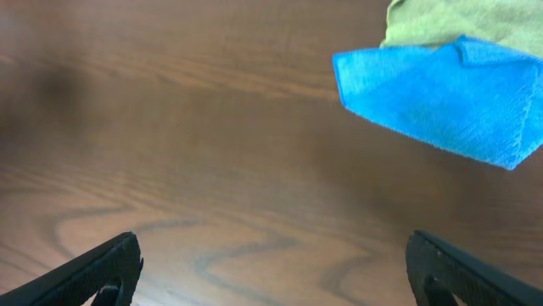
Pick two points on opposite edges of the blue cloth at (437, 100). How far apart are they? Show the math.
Physical span ~ 12.8 cm
Edge pixels: (425, 141), (455, 40)
Span in the image = sqrt((455 - 425)**2 + (141 - 40)**2) = 105 px
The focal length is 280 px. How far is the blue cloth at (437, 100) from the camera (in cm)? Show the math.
Distance from the camera = focal length * physical span / span in the image = 280 * 12.8 / 105 = 34.1 cm
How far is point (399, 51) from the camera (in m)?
0.366
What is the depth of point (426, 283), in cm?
8.4
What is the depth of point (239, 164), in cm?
33.6
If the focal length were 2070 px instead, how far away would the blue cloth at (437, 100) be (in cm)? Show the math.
Distance from the camera = focal length * physical span / span in the image = 2070 * 12.8 / 105 = 252.3 cm
